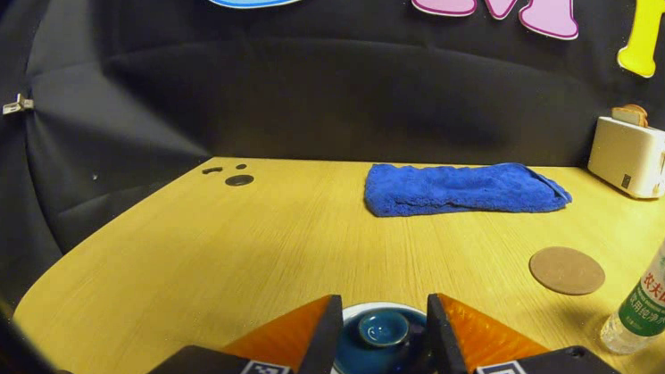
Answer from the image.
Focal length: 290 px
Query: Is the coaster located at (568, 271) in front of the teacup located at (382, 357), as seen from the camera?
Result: No
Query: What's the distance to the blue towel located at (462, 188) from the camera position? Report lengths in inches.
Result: 16.3 inches or so.
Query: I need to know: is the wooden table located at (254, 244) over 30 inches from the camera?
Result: No
